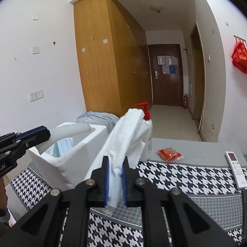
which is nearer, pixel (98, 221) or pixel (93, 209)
pixel (98, 221)
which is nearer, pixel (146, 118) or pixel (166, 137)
pixel (146, 118)
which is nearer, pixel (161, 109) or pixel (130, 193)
pixel (130, 193)
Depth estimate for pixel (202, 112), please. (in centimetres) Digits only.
170.4
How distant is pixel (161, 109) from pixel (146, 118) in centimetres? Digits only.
312.5
